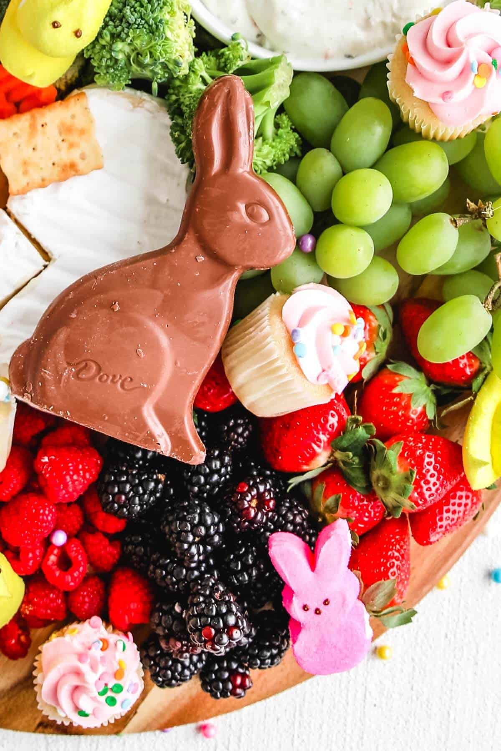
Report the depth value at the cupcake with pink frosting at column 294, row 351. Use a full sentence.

The cupcake with pink frosting at column 294, row 351 has a depth from the camera of 38.6 cm.

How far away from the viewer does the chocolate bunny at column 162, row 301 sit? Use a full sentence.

The depth of the chocolate bunny at column 162, row 301 is 36.2 cm.

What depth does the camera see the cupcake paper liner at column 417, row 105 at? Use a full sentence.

Measured from the camera, the cupcake paper liner at column 417, row 105 is 38.7 cm away.

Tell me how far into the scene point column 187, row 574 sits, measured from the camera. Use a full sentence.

From the lens, point column 187, row 574 is about 38.5 cm away.

